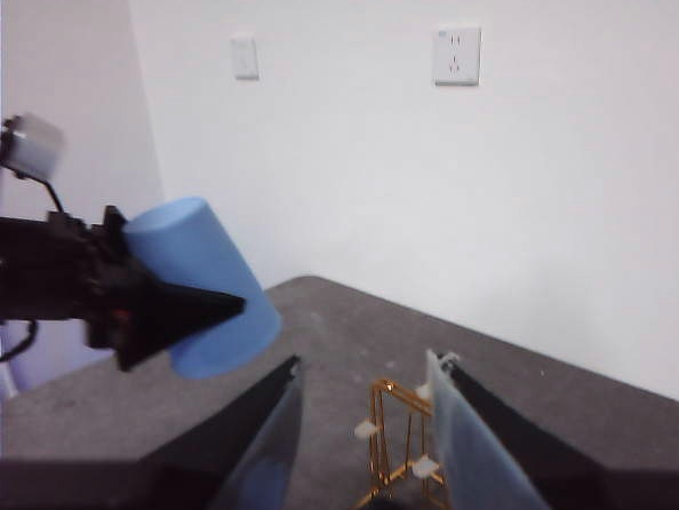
[request] Gripper needs to go left or right to reach the blue cup @ <178, 238>?
[reply] left
[request] Along the line the hand is pointing, how far ahead of the fingertips does the blue cup @ <178, 238> lie (cm)? Digits only.
[reply] 22.3
